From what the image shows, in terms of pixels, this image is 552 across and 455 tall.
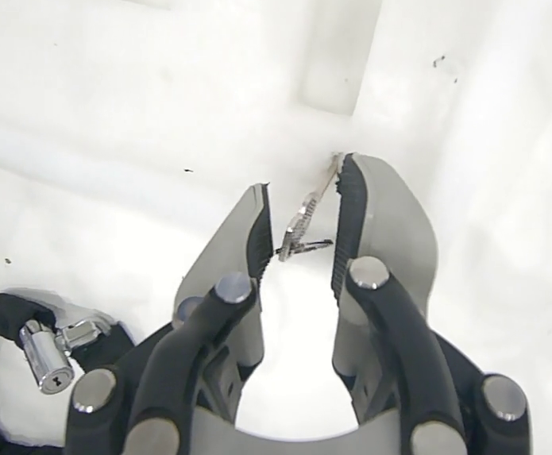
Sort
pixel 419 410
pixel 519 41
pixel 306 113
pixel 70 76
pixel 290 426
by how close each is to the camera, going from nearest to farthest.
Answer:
pixel 419 410 → pixel 519 41 → pixel 306 113 → pixel 70 76 → pixel 290 426

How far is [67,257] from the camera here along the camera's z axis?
24.7 cm

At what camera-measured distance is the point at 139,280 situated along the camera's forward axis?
23.7cm

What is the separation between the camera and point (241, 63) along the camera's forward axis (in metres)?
0.14

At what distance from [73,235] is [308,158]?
0.17 m

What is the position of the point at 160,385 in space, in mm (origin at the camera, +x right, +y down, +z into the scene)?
(-20, 27, 71)

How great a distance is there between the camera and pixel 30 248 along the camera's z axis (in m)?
0.26

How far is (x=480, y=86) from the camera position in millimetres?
110

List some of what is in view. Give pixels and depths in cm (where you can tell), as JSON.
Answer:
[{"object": "small silver metal key", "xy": [302, 219]}, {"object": "white foam block", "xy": [15, 45], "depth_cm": 16.1}]

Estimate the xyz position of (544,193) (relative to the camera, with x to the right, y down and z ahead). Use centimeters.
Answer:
(11.3, -1.4, 14.8)

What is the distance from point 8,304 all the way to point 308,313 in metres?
0.20

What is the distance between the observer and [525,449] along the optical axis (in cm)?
6.2

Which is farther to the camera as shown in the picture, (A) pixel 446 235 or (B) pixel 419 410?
(A) pixel 446 235

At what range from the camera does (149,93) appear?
5.92 inches

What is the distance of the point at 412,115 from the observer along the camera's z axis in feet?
0.40

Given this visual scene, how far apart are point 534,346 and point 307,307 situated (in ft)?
0.38

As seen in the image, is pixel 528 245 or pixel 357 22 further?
pixel 528 245

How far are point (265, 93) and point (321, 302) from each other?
11.6cm
